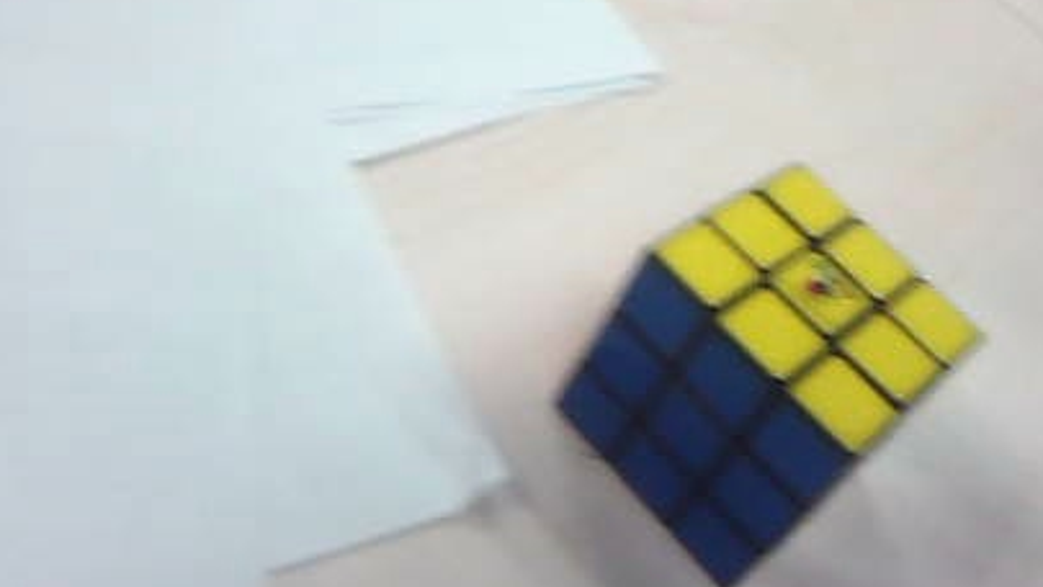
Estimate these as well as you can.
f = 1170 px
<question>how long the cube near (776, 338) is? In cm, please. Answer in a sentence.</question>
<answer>End to end, the cube near (776, 338) spans about 7.8 cm.</answer>
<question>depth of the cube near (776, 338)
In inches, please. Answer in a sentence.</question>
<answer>Along the camera's viewing axis, the cube near (776, 338) is 8.9 in out.</answer>
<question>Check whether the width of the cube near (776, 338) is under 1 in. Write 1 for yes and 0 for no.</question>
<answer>0</answer>
